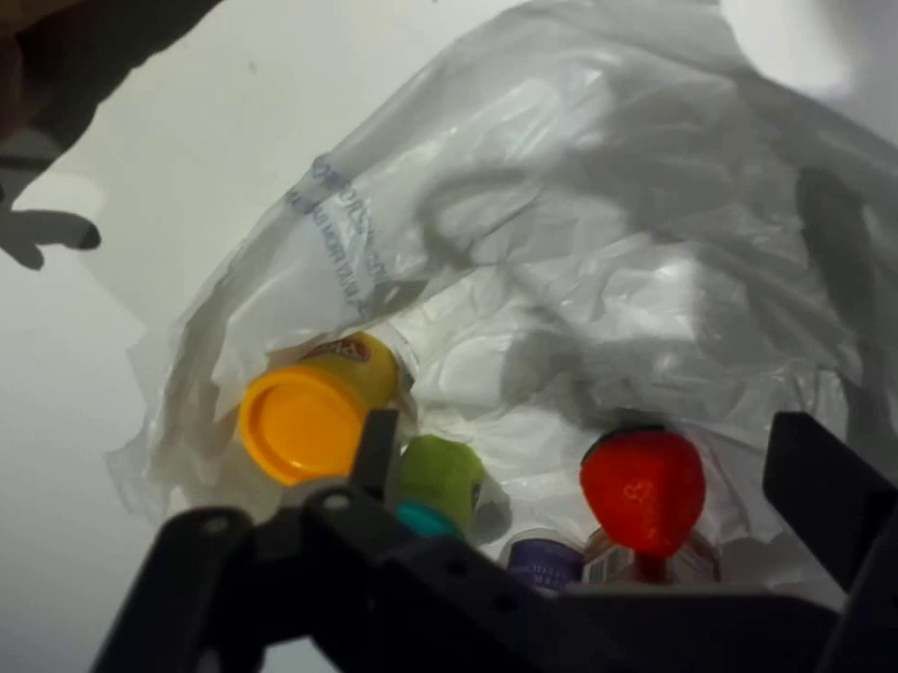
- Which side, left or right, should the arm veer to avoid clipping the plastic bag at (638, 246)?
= left
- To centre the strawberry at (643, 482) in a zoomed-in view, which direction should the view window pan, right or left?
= right
